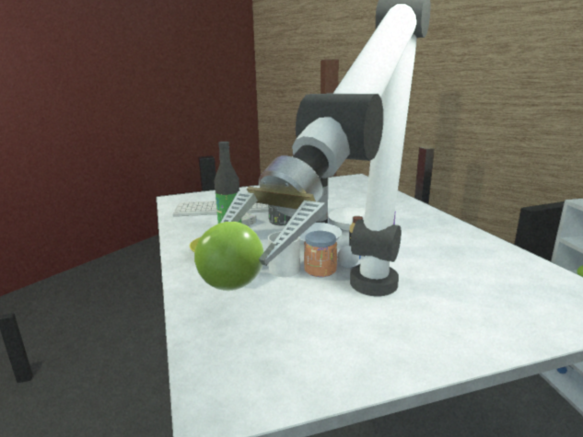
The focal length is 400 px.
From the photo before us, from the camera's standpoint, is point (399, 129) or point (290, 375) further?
point (399, 129)

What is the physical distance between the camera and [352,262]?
104.9 cm

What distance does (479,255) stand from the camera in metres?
1.137

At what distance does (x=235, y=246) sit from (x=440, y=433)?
164.0 cm

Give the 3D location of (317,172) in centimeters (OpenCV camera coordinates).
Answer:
(3.0, -5.5, 48.7)

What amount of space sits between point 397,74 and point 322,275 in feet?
1.617

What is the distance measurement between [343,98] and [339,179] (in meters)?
1.397

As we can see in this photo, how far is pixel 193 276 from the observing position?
1.041 metres

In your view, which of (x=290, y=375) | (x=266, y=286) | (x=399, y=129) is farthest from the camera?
(x=266, y=286)

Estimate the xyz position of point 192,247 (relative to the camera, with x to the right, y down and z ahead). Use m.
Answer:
(-0.288, 0.085, 1.152)

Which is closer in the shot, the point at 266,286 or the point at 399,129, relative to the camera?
the point at 399,129

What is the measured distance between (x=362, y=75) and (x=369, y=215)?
1.287 feet

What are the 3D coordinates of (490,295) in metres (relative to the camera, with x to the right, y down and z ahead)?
(0.446, 0.175, 0.942)

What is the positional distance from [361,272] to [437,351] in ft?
0.851

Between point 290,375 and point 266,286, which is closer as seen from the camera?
point 290,375

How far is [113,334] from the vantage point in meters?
2.253

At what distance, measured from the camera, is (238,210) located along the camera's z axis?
0.481 meters

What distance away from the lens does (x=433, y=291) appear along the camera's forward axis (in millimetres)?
963

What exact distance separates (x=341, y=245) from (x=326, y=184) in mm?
196

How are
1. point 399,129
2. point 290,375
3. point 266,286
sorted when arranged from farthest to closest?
point 266,286 > point 399,129 > point 290,375

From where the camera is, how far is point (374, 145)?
1.783 ft

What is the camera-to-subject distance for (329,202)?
62.56 inches

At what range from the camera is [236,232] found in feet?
1.314
